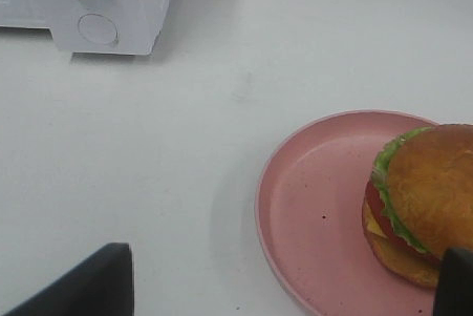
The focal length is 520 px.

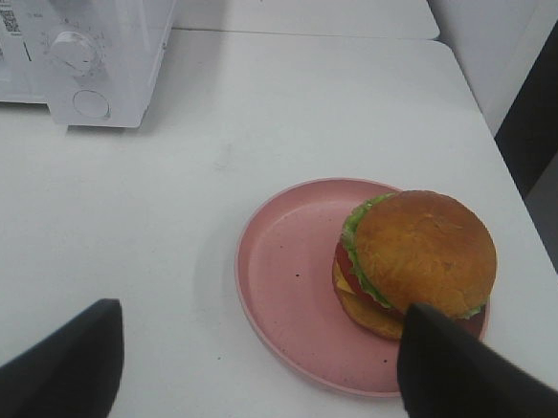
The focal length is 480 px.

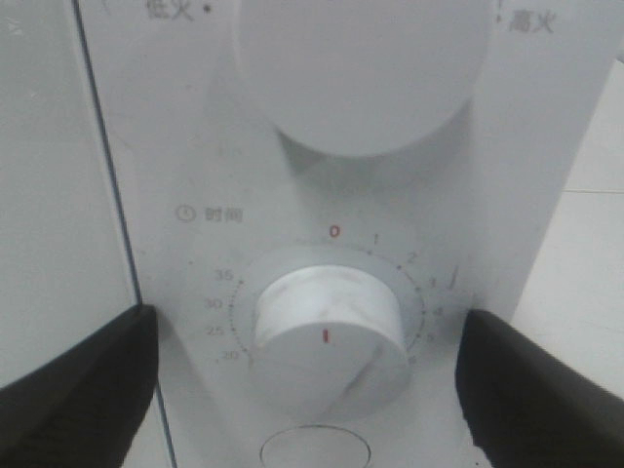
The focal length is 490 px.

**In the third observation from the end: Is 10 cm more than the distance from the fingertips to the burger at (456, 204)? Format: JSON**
{"result": false}

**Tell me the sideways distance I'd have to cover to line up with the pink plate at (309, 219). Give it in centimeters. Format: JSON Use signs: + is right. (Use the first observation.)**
{"right_cm": 2.2}

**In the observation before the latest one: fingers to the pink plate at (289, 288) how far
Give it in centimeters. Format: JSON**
{"result_cm": 28.7}

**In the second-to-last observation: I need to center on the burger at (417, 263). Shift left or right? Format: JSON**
{"result": "right"}

